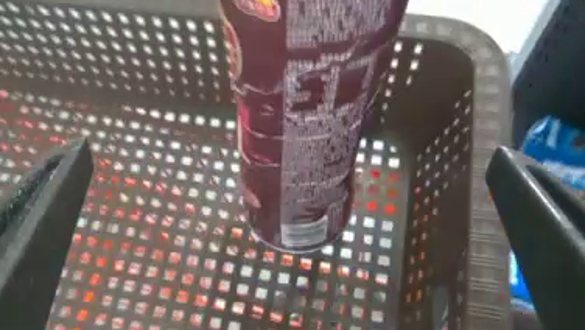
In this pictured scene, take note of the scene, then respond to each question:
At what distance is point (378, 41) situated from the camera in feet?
0.503

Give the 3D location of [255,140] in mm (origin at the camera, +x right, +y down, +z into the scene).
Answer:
(-14, -9, 195)

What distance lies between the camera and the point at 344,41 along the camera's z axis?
5.73 inches

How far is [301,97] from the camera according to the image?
0.168 meters

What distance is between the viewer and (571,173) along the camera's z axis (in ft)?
1.825

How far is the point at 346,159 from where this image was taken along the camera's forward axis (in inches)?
8.37

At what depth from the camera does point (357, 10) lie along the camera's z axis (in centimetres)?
13.6

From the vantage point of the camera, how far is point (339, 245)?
0.312 m

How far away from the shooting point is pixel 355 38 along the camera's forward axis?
146 millimetres

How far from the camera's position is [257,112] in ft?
0.584
